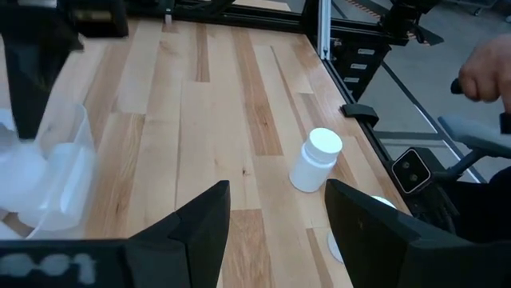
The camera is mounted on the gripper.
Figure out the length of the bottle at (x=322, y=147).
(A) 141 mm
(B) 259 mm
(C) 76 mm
C
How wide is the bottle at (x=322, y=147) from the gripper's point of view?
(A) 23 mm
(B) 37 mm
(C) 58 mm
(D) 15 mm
B
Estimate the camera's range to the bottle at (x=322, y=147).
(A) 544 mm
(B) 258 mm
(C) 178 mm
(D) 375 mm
B
